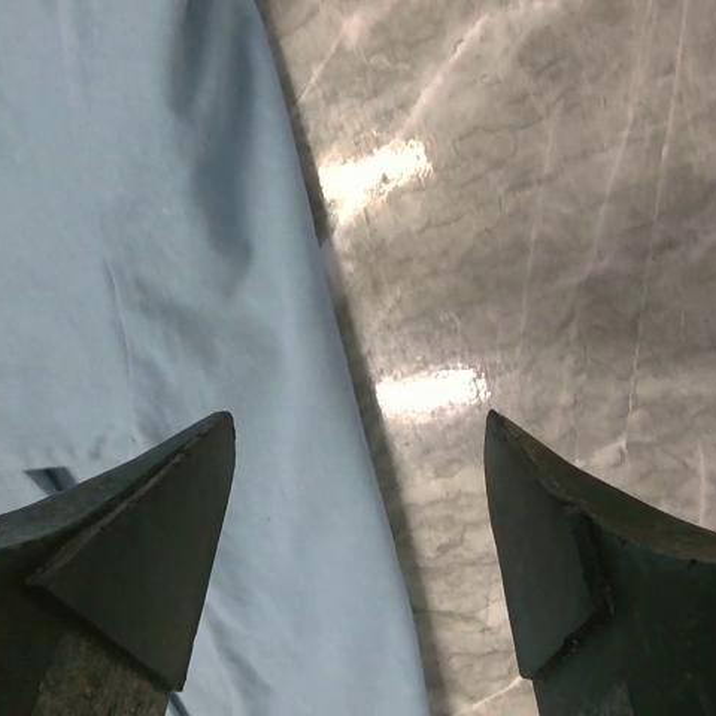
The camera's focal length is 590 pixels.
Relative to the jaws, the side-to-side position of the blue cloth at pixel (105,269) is 9.4 cm to the left.
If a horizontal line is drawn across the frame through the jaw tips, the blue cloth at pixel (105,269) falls above it.
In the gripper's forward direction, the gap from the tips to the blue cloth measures 7.7 cm.
